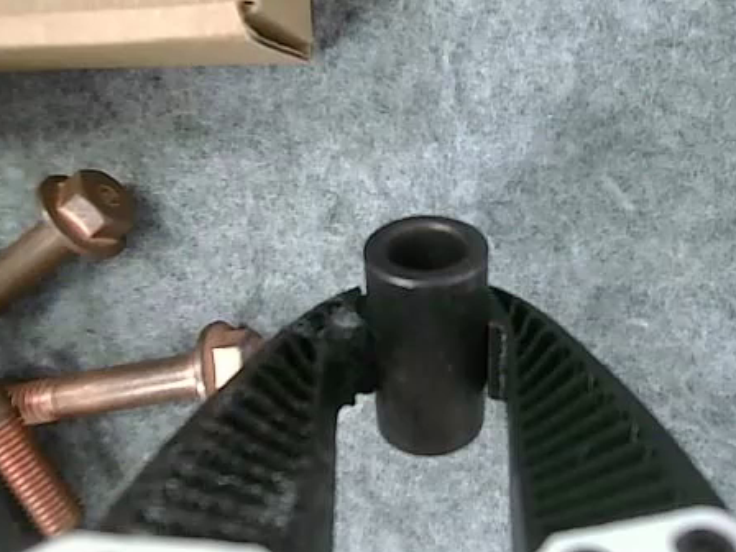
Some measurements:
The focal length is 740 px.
[request] Length of the black sleeve? [m]
[reply] In the real world, the longest dimension of the black sleeve is about 0.041 meters.
[request] Planning a pinch grasp on the black sleeve: how wide is it? [m]
[reply] Width-wise, the black sleeve comes in at 0.018 meters.
